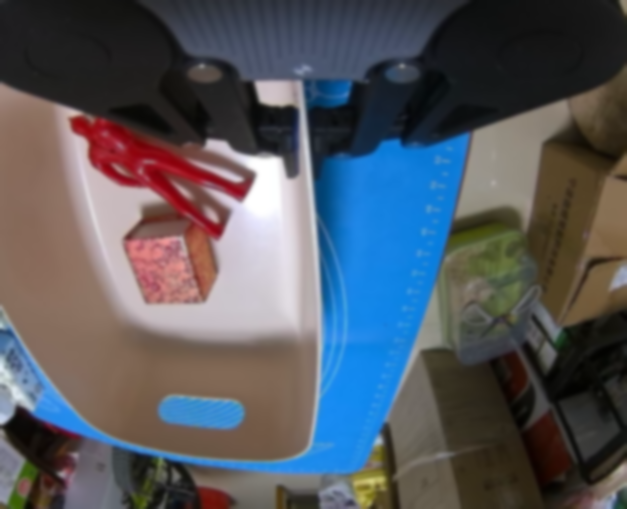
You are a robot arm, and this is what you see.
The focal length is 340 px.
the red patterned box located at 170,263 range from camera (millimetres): 224
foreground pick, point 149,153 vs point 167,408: point 149,153
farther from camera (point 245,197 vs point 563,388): point 563,388
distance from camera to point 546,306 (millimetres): 694
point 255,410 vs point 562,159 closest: point 255,410
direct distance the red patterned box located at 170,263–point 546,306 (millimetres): 845
